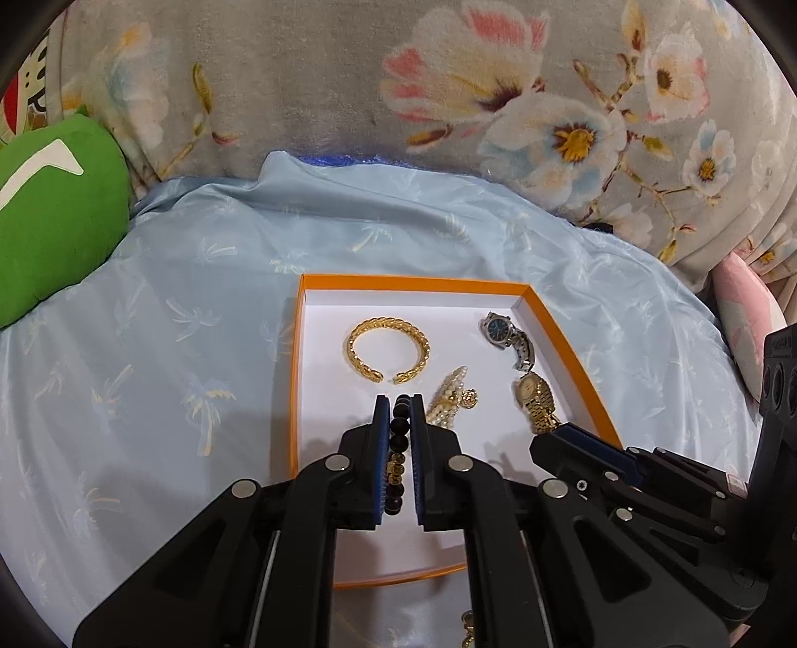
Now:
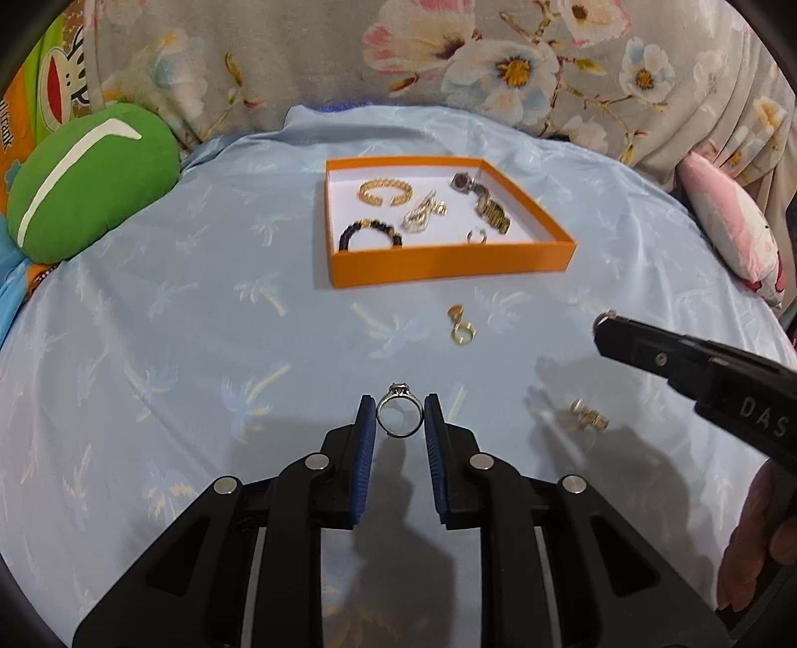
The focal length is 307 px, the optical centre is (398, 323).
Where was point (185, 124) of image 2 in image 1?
[141, 154]
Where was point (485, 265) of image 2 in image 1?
hidden
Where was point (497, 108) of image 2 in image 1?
[542, 186]
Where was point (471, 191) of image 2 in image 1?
[509, 345]
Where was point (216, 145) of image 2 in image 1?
[176, 188]
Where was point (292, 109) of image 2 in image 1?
[272, 156]
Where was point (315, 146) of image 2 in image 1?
[294, 221]
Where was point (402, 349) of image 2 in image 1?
out of view
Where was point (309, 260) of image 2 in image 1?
hidden
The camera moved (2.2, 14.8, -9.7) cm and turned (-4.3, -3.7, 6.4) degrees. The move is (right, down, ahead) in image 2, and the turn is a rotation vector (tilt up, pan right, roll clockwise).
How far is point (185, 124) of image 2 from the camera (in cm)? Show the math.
In image 1: (141, 154)
Lens distortion: too large to triangulate
Depth by eye ≈ 36.9 cm
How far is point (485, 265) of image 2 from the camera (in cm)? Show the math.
In image 1: hidden, so can't triangulate
Depth by eye ≈ 22.6 cm
